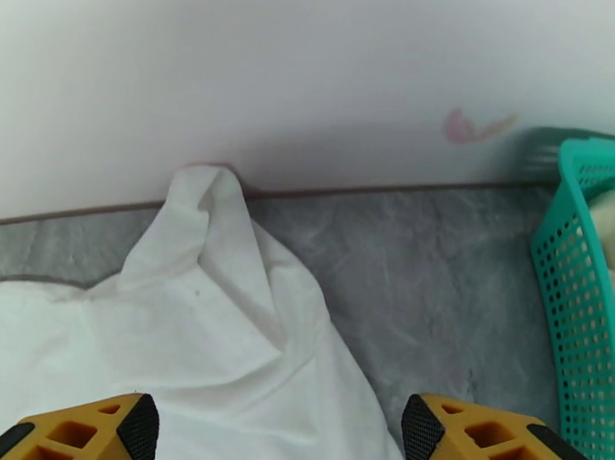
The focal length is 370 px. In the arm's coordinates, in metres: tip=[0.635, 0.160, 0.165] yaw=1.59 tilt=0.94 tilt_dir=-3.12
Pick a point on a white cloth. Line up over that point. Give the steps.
White cloth: pixel (211, 322)
Where the gripper would land: (283, 407)
Offset right in the picture ≈ -0.049 m
Offset up in the picture ≈ 0.059 m
Picture right, in the arm's axes = (cos(yaw), sin(yaw)) = (cos(1.59), sin(1.59)) = (-0.019, 1.000)
Picture up, in the arm's axes = (-sin(yaw), cos(yaw)) = (-1.000, -0.019)
Move = offset right · picture right + offset up · picture up = -0.049 · (-0.019, 1.000) + 0.059 · (-1.000, -0.019) = (-0.058, -0.050) m
New position = tip + move = (0.635, 0.160) + (-0.058, -0.050) = (0.577, 0.110) m
Length of the move = √((-0.058)² + (-0.050)²) = 0.077 m
Already lined up (within 0.02 m)? 0.077 ≥ 0.02, so no
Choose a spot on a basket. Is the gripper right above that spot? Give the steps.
Basket: pixel (567, 255)
Where the gripper would land: (283, 407)
Offset right in the picture ≈ 0.209 m
Offset up in the picture ≈ 0.079 m
Picture right, in the arm's axes = (cos(yaw), sin(yaw)) = (cos(1.59), sin(1.59)) = (-0.019, 1.000)
Picture up, in the arm's axes = (-sin(yaw), cos(yaw)) = (-1.000, -0.019)
Move = offset right · picture right + offset up · picture up = 0.209 · (-0.019, 1.000) + 0.079 · (-1.000, -0.019) = (-0.083, 0.207) m
New position = tip + move = (0.635, 0.160) + (-0.083, 0.207) = (0.552, 0.367) m
Length of the move = √((-0.083)² + 0.207²) = 0.223 m
Lined up (within 0.02 m)? 0.223 ≥ 0.02, so no
